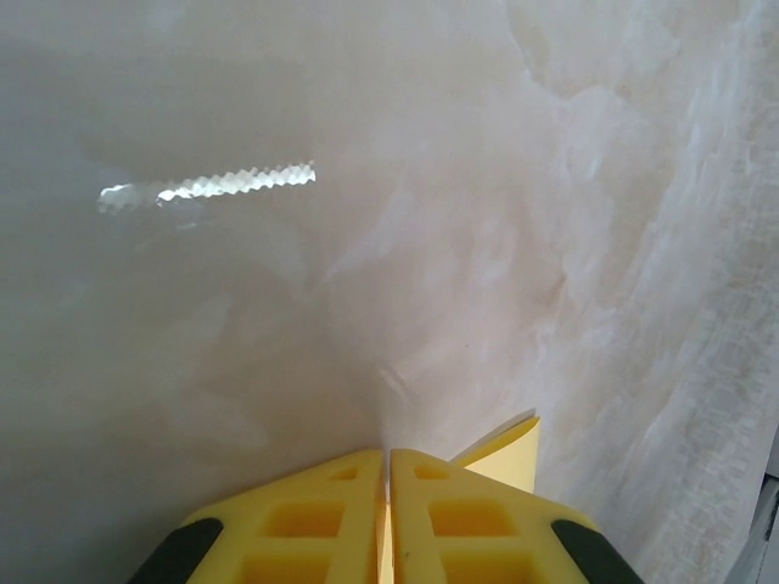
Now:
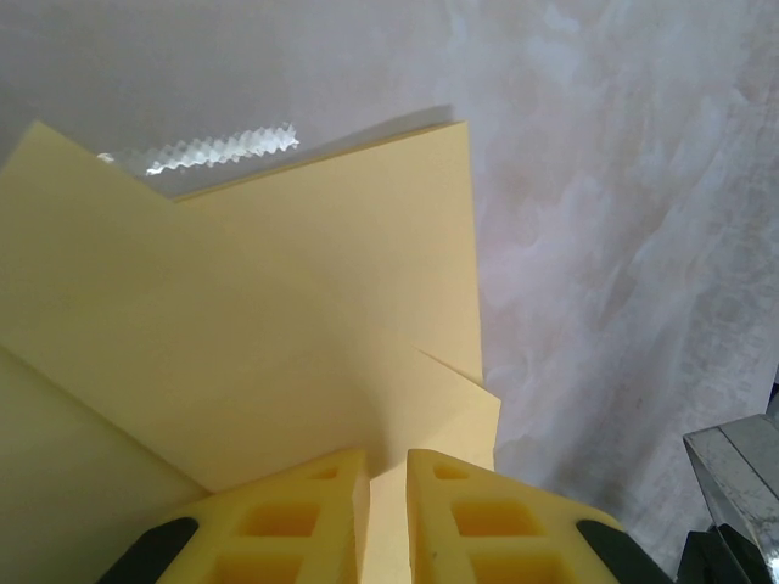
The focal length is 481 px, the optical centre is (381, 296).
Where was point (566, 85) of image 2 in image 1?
[605, 348]
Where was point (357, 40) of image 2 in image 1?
[486, 388]
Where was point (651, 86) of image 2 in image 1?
[664, 318]
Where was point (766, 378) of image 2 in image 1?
[755, 480]
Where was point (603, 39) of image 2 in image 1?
[632, 307]
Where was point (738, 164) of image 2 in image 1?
[730, 334]
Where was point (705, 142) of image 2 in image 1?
[703, 333]
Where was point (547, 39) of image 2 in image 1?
[595, 328]
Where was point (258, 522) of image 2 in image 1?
on the gripper
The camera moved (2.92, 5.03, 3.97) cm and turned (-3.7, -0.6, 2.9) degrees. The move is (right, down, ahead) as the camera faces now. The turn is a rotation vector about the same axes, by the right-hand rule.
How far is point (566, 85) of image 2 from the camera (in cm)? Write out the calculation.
Match in image 1: (605, 348)
Lens distortion: small
With the camera's turn undone = (605, 348) rotated by (3.7, 0.6, -2.9) degrees = (612, 305)
Disparity in y = 305 - 85 = 220 px
Pixels from centre = 305 - 296 = 9 px
Depth = (focal length * move down - pixels from centre * move ahead) / disparity = (481 * 5.03 - 9 * 3.97) / 220 = (2419.43 - 35.73) / 220 = 2383.7 / 220 = 10.8 cm
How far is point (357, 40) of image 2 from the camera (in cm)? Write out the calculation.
Match in image 1: (486, 388)
Lens distortion: small
With the camera's turn undone = (486, 388) rotated by (3.7, 0.6, -2.9) degrees = (494, 351)
Disparity in y = 351 - 40 = 311 px
Pixels from centre = 351 - 296 = 55 px
Depth = (focal length * move down - pixels from centre * move ahead) / disparity = (481 * 5.03 - 55 * 3.97) / 311 = (2419.43 - 218.35) / 311 = 2201.08 / 311 = 7.1 cm
